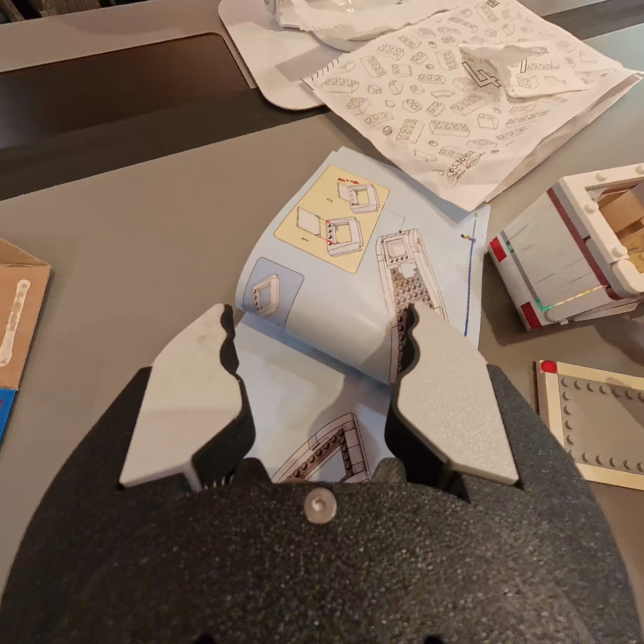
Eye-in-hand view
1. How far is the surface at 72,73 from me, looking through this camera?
Roughly 22.5 cm from the viewpoint.
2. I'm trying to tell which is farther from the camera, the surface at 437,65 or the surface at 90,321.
The more distant is the surface at 437,65.
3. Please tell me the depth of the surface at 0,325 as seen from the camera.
Estimated at 15.6 cm.
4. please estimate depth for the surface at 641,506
Maybe 15.2 cm.
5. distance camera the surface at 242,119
Approximately 22.2 cm.
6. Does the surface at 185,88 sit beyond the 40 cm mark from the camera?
no
